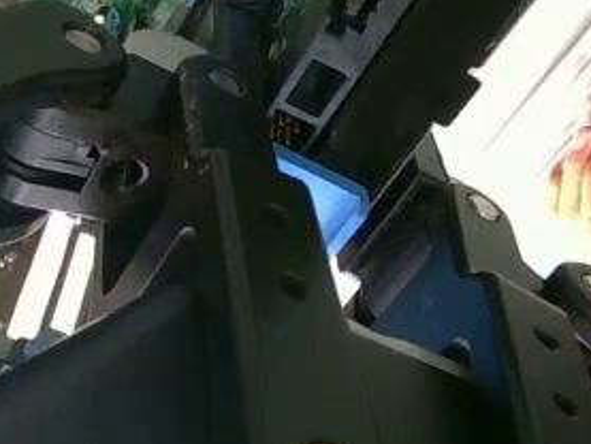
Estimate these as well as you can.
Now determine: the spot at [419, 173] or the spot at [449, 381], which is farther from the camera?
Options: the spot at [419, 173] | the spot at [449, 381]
the spot at [419, 173]

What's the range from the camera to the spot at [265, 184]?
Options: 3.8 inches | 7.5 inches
3.8 inches

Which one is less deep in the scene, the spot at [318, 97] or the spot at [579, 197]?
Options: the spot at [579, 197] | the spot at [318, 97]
the spot at [318, 97]

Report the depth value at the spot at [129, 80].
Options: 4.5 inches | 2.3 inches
4.5 inches

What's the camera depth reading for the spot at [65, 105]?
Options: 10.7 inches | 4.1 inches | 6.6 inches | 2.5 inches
4.1 inches

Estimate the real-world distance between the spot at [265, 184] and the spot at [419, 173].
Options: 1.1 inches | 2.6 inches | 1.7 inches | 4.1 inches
1.7 inches

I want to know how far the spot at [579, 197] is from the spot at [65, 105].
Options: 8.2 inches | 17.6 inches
17.6 inches

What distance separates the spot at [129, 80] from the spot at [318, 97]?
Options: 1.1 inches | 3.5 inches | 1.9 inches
1.1 inches

